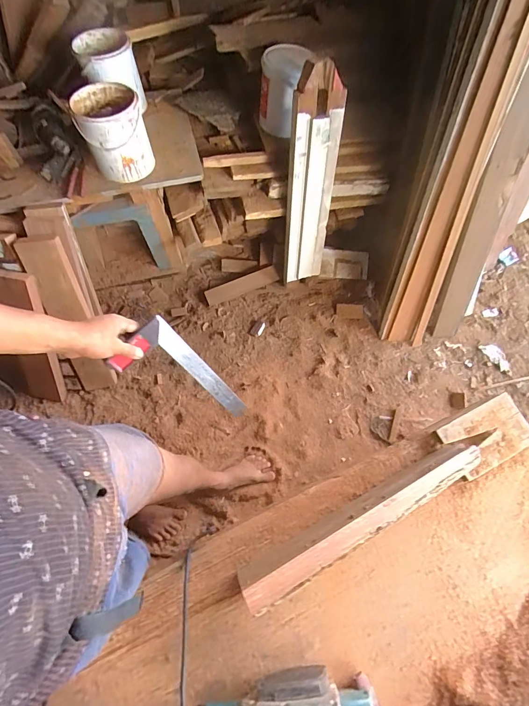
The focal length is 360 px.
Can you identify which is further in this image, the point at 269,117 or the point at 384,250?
the point at 384,250

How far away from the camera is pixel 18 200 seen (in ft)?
3.631

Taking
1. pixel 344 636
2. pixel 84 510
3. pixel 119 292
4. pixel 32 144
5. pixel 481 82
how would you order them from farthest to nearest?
pixel 119 292
pixel 32 144
pixel 481 82
pixel 344 636
pixel 84 510

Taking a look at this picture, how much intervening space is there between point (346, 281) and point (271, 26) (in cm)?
93.0

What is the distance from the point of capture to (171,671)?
58.2cm

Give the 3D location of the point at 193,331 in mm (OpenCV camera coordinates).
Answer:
(-298, -90, 1523)

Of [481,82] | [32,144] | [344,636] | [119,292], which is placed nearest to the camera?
[344,636]

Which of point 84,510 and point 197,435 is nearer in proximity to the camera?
point 84,510

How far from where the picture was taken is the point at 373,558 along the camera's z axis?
68.4 centimetres

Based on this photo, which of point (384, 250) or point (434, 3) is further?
point (384, 250)

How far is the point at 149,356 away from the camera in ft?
4.705

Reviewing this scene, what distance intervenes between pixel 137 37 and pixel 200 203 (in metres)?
0.610

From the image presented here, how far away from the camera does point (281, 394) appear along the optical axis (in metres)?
1.420

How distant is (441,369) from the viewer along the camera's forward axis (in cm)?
150.3

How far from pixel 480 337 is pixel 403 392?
17.61 inches

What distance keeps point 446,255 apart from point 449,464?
3.015 ft

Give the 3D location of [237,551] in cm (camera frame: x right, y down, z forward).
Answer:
(-5.0, 36.3, 66.3)

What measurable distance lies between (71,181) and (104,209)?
15.9 centimetres

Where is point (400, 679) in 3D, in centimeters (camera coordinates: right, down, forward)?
(23.2, 55.5, 61.5)

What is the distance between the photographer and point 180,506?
126.4 cm

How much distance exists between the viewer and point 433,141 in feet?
3.491

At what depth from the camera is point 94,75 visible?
1124 millimetres

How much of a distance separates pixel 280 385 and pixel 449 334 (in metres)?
0.752
